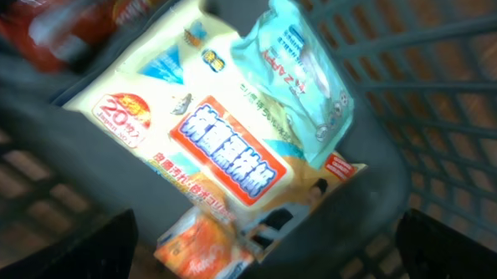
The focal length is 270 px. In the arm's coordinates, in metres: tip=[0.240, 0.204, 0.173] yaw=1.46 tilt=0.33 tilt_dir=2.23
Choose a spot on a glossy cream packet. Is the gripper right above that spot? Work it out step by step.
Glossy cream packet: at (214, 157)
Spot straight below the gripper: (226, 138)
Error right in the picture ≈ -0.009 m
Error up in the picture ≈ -0.014 m
Picture right, in the arm's axes = (cos(yaw), sin(yaw)) = (cos(1.46), sin(1.46)) = (0.111, 0.994)
Picture up, in the arm's axes = (-sin(yaw), cos(yaw)) = (-0.994, 0.111)
Move = error right × picture right + error up × picture up = -0.009 × (0.111, 0.994) + (-0.014) × (-0.994, 0.111) = (0.013, -0.010) m
New position = tip + move = (0.240, 0.204) + (0.013, -0.010) = (0.253, 0.194) m
Length of the move = √(0.013² + (-0.010)²) = 0.016 m
Lined up (within 0.02 m)? 0.016 < 0.02, so yes
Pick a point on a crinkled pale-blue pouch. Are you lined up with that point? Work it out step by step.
Crinkled pale-blue pouch: at (293, 78)
Spot straight below the gripper: (226, 138)
Error right in the picture ≈ 0.051 m
Error up in the picture ≈ 0.045 m
Picture right, in the arm's axes = (cos(yaw), sin(yaw)) = (cos(1.46), sin(1.46)) = (0.111, 0.994)
Picture up, in the arm's axes = (-sin(yaw), cos(yaw)) = (-0.994, 0.111)
Move = error right × picture right + error up × picture up = 0.051 × (0.111, 0.994) + 0.045 × (-0.994, 0.111) = (-0.039, 0.056) m
New position = tip + move = (0.240, 0.204) + (-0.039, 0.056) = (0.201, 0.260) m
Length of the move = √((-0.039)² + 0.056²) = 0.068 m
Lined up (within 0.02 m)? 0.068 ≥ 0.02, so no
